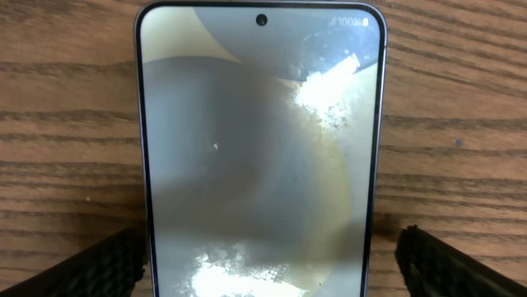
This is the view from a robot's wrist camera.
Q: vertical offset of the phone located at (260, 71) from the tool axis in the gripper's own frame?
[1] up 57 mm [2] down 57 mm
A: [1] up 57 mm
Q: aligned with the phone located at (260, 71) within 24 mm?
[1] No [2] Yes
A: [1] No
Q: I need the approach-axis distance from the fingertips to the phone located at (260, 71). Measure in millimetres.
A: 13 mm
